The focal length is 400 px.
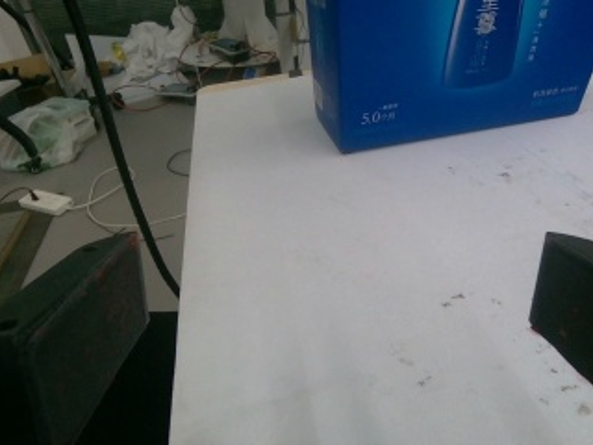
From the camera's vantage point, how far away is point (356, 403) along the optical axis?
176 millimetres

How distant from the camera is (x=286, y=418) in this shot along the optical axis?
174mm

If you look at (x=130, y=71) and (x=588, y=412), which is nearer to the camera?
(x=588, y=412)

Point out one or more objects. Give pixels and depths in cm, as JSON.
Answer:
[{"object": "box", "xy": [454, 63], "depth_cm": 31.4}]

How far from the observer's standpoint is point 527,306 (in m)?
0.206

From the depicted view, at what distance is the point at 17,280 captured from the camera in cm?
150.1

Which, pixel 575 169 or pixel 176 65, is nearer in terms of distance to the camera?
pixel 575 169

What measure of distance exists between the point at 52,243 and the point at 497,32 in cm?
179.0

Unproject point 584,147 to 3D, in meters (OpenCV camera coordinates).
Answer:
(0.232, -0.060, 0.320)

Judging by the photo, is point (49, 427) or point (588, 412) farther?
point (588, 412)

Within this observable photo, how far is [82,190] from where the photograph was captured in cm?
198.6

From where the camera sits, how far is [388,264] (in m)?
0.244

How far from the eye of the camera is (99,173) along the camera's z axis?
2105 mm

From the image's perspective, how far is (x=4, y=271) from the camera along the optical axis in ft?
5.110

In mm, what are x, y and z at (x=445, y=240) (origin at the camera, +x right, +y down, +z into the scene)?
(95, 11, 255)

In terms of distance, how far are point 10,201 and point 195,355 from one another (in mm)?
2311

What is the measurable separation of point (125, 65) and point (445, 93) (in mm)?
3620

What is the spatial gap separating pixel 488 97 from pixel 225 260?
0.841 ft
